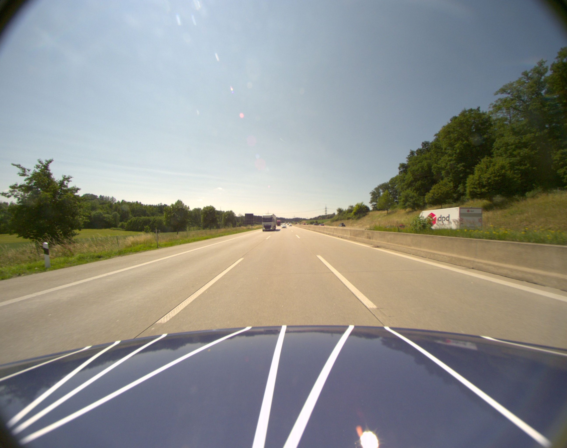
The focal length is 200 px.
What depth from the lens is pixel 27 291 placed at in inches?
220

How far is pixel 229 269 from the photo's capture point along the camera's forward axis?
7.54 meters

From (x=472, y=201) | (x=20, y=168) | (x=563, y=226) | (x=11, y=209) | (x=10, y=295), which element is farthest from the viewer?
(x=472, y=201)

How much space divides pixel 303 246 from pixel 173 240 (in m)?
16.5

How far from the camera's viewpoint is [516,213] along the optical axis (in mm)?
28489

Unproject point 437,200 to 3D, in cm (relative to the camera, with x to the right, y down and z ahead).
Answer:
(3621, -606, 4711)

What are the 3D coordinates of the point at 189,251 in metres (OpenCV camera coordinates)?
(-6.23, 1.67, 12.98)

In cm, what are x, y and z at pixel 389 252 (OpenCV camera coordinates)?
(553, 137, 1048)

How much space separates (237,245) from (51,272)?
9.83 meters

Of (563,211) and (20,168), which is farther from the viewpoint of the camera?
(563,211)

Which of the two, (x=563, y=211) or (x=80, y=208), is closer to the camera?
(x=80, y=208)

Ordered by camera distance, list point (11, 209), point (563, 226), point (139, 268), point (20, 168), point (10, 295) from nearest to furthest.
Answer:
point (10, 295) < point (139, 268) < point (11, 209) < point (20, 168) < point (563, 226)

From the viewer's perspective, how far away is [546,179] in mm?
39098

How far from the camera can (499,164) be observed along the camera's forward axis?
111 feet

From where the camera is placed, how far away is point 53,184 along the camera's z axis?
19039mm

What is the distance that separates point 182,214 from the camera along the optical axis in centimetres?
4056

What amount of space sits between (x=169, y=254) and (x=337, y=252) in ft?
32.7

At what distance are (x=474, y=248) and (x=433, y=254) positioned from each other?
5.46ft

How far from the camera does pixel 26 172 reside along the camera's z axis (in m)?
18.0

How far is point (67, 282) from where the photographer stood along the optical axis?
6.35 metres

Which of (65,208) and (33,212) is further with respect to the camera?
(65,208)

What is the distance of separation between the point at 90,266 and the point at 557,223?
4153cm

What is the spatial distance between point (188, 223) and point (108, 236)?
2771 cm
